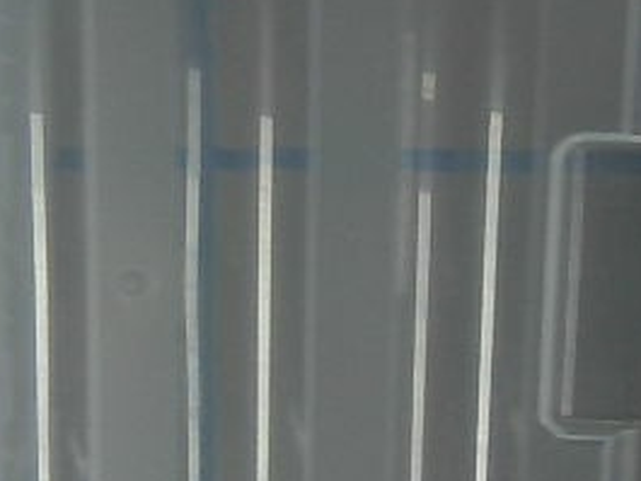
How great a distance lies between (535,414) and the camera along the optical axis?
1.677 feet

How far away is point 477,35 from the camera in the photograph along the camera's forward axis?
47.9 cm

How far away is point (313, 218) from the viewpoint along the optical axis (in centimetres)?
49.9

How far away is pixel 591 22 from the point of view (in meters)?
0.475

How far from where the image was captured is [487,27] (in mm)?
478

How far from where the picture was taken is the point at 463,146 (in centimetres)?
48.9
